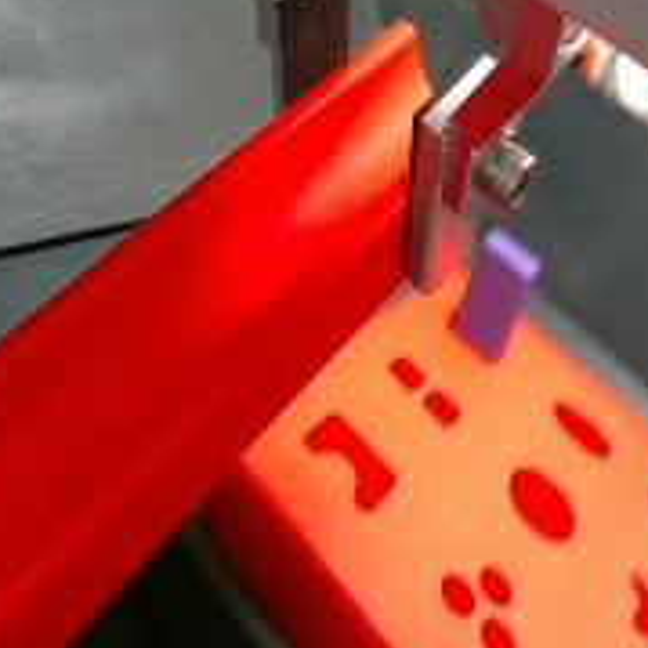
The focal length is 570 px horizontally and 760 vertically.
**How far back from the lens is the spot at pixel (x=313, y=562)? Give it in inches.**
9 in

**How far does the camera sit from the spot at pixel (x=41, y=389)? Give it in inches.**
4 in

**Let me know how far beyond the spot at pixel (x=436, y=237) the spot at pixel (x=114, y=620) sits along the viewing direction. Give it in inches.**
4 in

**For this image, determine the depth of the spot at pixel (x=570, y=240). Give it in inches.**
20 in

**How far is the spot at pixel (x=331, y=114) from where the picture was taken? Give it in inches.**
5 in

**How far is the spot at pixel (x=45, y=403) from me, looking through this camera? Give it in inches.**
4 in

